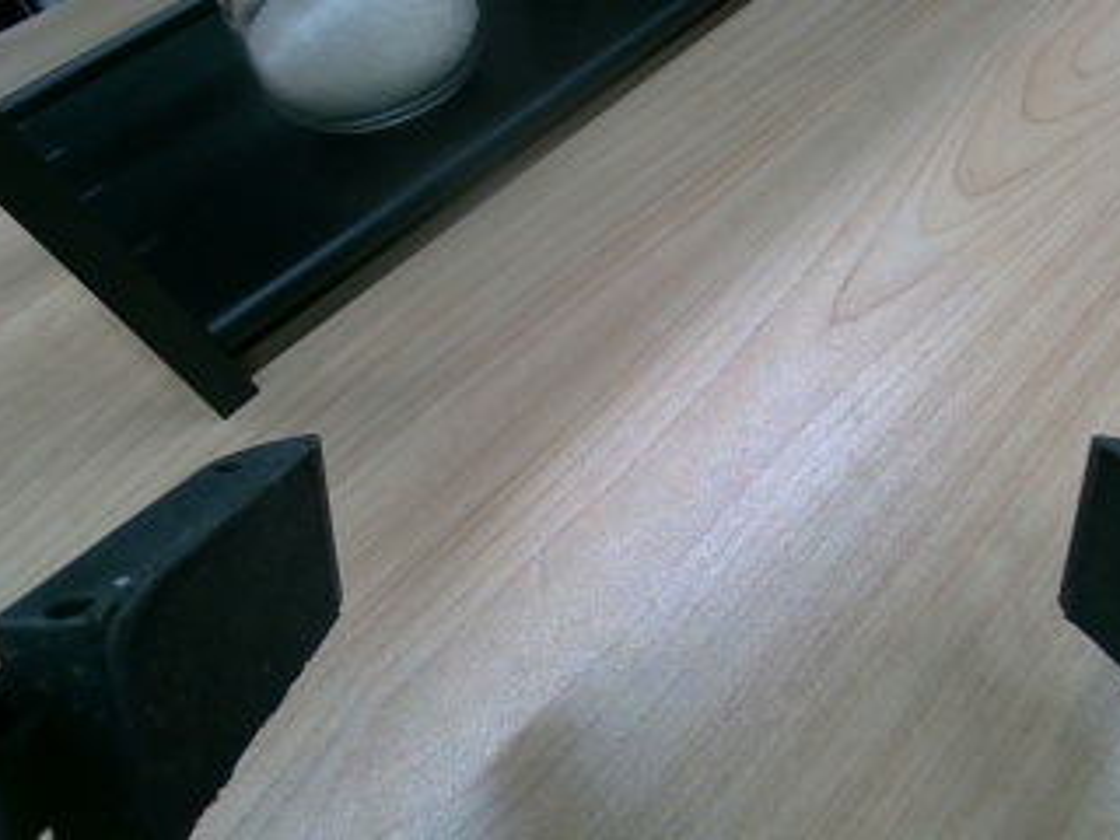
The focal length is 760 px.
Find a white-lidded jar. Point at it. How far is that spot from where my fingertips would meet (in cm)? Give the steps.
Where the fingertips would meet: at (684, 471), depth ~ 11.4 cm
White-lidded jar: at (358, 61), depth ~ 19.2 cm
Forward = object depth - fingertip depth = 19.2 - 11.4 = 7.8 cm
Right of the fingertips ~ -7.6 cm
Down from the fingertips ~ -9.9 cm
Total distance = sqrt(forward**2 + right**2 + down**2) = sqrt(7.8**2 + (-7.6)**2 + (-9.9)**2) = 14.7 cm
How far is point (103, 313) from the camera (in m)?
0.206
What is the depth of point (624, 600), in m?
0.123
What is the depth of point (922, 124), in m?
0.181
